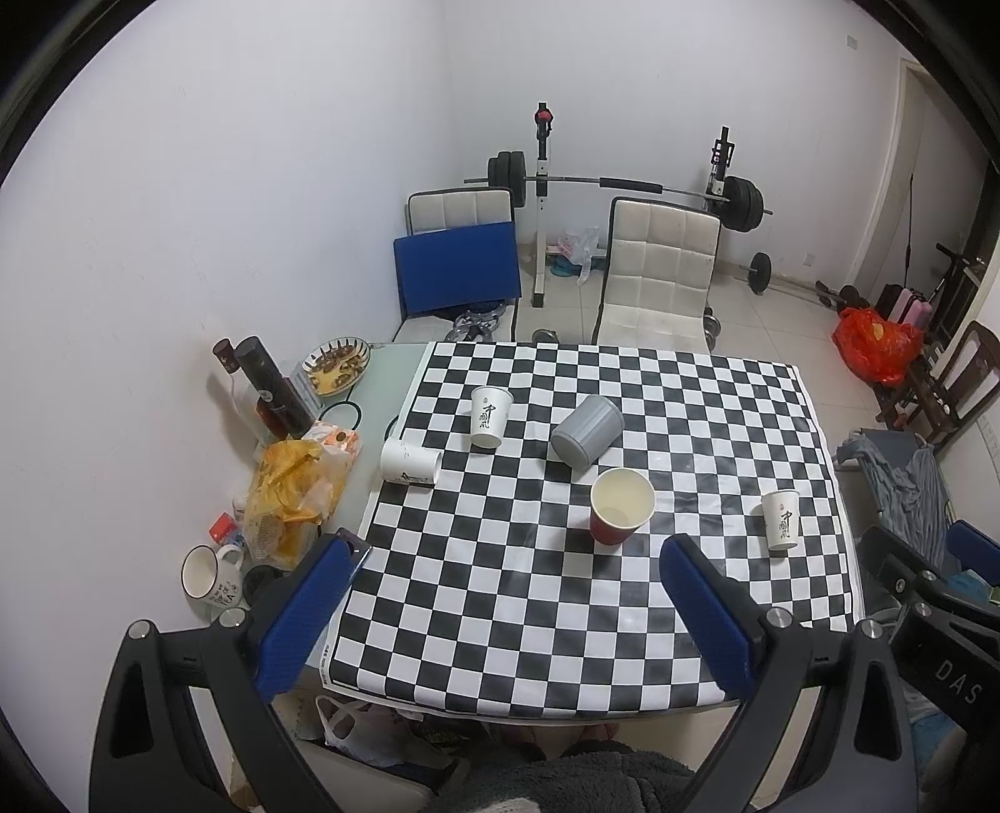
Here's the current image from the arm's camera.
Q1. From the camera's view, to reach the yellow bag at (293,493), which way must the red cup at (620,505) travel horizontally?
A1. Left.

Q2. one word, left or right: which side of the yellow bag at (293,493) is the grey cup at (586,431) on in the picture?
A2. Right.

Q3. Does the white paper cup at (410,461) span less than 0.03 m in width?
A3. No.

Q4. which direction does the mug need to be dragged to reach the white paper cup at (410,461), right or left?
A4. Right.

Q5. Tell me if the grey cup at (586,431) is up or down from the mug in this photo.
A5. Up.

